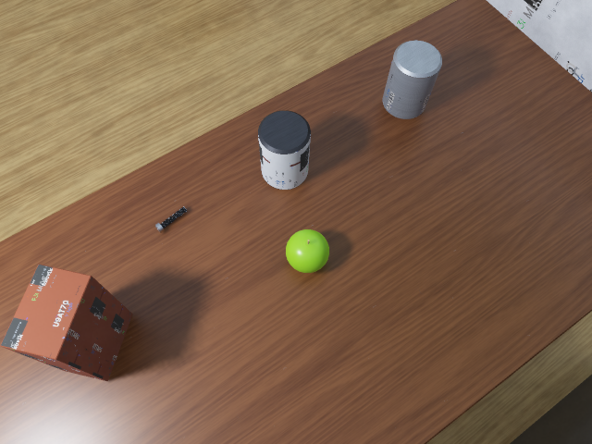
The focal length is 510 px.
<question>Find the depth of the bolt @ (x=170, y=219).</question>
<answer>About 0.756 m.</answer>
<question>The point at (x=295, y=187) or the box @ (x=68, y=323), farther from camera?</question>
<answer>The point at (x=295, y=187).</answer>
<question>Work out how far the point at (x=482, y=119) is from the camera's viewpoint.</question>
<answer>About 0.854 m.</answer>
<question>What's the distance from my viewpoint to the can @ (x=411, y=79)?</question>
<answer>About 0.761 m.</answer>
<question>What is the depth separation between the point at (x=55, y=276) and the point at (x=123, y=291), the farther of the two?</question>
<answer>About 0.163 m.</answer>
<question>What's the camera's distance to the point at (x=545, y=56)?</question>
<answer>About 0.914 m.</answer>
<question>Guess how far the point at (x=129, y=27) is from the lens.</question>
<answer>About 1.757 m.</answer>
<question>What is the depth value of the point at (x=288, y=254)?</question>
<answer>About 0.705 m.</answer>
